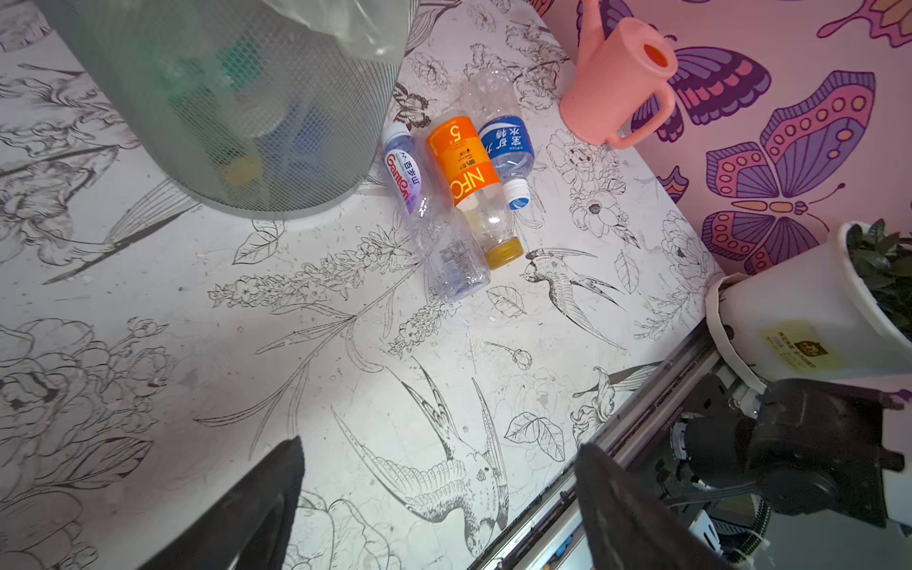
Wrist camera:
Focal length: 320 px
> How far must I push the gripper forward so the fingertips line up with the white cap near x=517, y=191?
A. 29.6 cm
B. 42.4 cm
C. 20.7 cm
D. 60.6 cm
A.
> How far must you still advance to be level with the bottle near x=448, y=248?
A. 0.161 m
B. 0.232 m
B.
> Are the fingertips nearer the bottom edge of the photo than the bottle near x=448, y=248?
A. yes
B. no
A.
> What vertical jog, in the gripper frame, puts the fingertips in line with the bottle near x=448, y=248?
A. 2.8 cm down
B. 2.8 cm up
A.
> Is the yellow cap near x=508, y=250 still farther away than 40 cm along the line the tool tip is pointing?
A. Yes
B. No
B.
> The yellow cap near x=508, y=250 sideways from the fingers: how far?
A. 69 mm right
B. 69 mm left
A.
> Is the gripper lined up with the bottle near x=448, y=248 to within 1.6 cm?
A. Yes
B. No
B.
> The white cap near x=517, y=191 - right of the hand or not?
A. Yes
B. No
A.
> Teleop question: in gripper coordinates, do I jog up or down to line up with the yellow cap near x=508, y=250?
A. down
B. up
A.
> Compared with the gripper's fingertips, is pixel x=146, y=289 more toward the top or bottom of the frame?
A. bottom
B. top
B.
